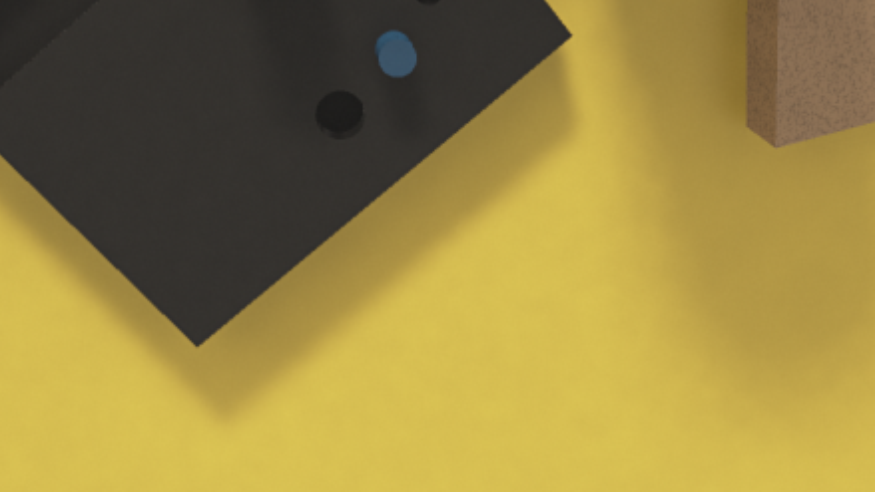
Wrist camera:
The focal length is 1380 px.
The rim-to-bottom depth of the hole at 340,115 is 1 cm.
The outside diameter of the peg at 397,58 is 1 cm.
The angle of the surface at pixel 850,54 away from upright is 66°.
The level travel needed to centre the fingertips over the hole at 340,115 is 3 cm.
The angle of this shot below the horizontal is 70°.
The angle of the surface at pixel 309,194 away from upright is 90°.
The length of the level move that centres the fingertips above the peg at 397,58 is 2 cm.
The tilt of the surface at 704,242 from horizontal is 0°.
